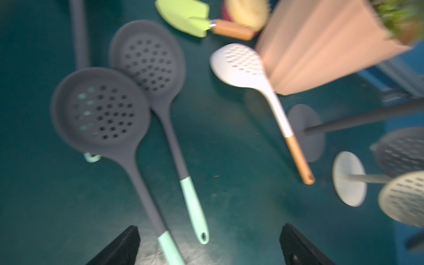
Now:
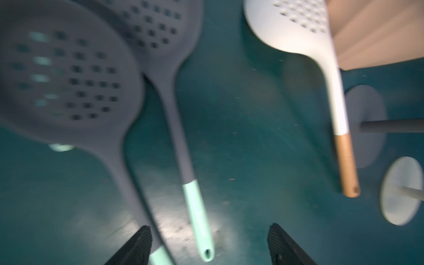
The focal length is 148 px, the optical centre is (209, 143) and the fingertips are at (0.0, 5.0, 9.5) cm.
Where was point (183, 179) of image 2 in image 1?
[180, 176]
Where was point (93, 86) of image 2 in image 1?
[117, 116]
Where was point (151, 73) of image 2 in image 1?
[154, 106]
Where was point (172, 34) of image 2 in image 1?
[166, 81]
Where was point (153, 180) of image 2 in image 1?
[158, 180]
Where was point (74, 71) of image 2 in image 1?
[108, 107]
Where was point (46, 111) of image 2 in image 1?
[87, 133]
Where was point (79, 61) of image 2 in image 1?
[111, 101]
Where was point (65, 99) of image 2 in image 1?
[100, 125]
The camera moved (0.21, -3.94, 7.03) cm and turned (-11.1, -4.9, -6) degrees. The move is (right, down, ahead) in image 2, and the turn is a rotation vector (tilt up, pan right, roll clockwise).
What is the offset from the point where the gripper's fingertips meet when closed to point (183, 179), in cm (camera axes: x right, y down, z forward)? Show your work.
Match in image 1: (180, 176)
Lens distortion: small
Corrected for the turn = (180, 176) rotated by (11.1, 4.9, 6) degrees = (192, 144)
Shift in y = 144 - 179 = -35 px
Pixels from centre = 144 - 143 = 1 px
Depth = (focal length · move down - pixels from centre · move ahead) / shift = (148 · (-3.94) - 1 · 7.03) / (-35) = (-583.12 - 7.03) / (-35) = -590.15 / (-35) = 16.9 cm
Right of the camera ≈ -2.9 cm
Down from the camera ≈ 3.8 cm
Offset = (right, down, depth) - fingertips = (-2.9, 3.8, 16.9) - (0.0, 5.0, 9.5) = (-2.9, -1.2, 7.4) cm
If I closed now, would that point be between the fingertips? no
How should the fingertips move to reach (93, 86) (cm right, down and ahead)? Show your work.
Match in image 1: (117, 116)
Lens distortion: small
Corrected for the turn = (117, 116) rotated by (11.1, 4.9, 6) degrees = (134, 78)
Shift in x = 134 - 93 = 41 px
Pixels from centre = 134 - 209 = -75 px
Depth = (focal length · move right - pixels from centre · move ahead) / shift = (148 · 0.21 - (-75) · 7.03) / 41 = (31.08 - (-527.25)) / 41 = 558.33 / 41 = 13.6 cm
Right of the camera ≈ -10.6 cm
Down from the camera ≈ -4.9 cm
Offset = (right, down, depth) - fingertips = (-10.6, -4.9, 13.6) - (0.0, 5.0, 9.5) = (-10.6, -9.9, 4.1) cm
If I closed now, would that point be between the fingertips? no
